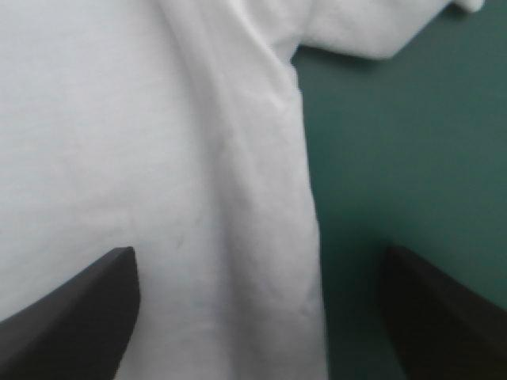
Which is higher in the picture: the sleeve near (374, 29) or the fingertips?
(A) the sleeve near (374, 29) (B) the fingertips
(A) the sleeve near (374, 29)
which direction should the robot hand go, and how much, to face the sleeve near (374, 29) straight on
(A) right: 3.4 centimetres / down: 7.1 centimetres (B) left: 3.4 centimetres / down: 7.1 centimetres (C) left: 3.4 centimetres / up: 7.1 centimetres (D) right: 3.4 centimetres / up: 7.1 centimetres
(D) right: 3.4 centimetres / up: 7.1 centimetres
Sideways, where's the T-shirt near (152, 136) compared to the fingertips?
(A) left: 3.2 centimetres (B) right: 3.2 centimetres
(A) left: 3.2 centimetres
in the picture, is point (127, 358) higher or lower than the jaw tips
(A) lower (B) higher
(A) lower
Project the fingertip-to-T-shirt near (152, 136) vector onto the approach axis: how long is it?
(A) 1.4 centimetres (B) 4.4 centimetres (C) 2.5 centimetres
(A) 1.4 centimetres
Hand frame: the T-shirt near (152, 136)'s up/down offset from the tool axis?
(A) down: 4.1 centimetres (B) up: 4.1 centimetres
(B) up: 4.1 centimetres
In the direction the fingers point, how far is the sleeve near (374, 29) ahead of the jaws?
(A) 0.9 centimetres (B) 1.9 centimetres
(B) 1.9 centimetres
